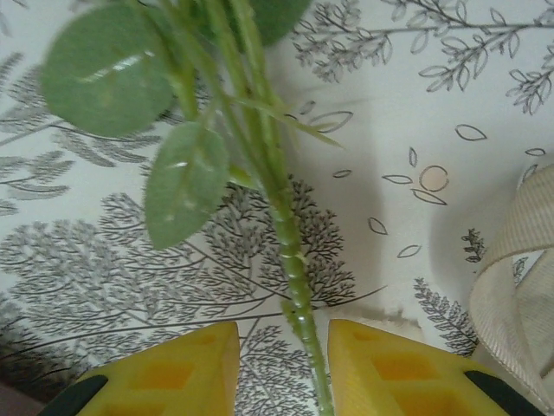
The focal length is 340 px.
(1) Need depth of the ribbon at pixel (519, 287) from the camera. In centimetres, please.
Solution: 9.8cm.
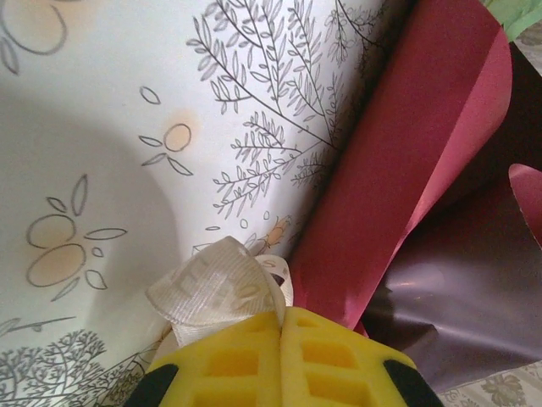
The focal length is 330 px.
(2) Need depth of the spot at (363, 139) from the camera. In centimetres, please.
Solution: 14.5cm.
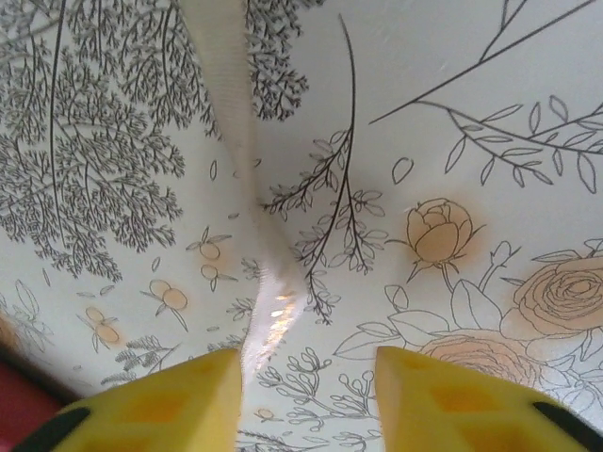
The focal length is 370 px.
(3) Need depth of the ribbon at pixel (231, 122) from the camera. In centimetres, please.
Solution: 9.0cm.
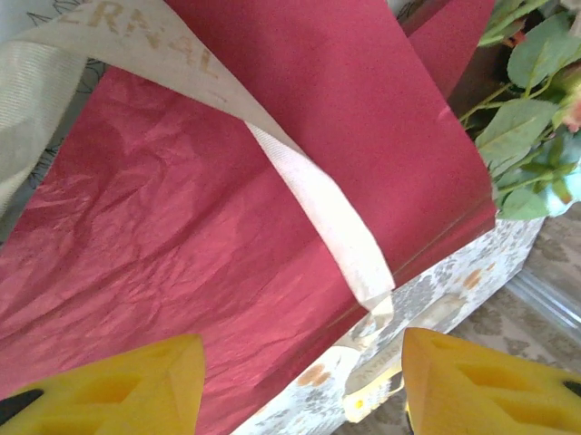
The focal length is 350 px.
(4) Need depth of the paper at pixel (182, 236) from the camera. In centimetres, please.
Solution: 15.0cm.
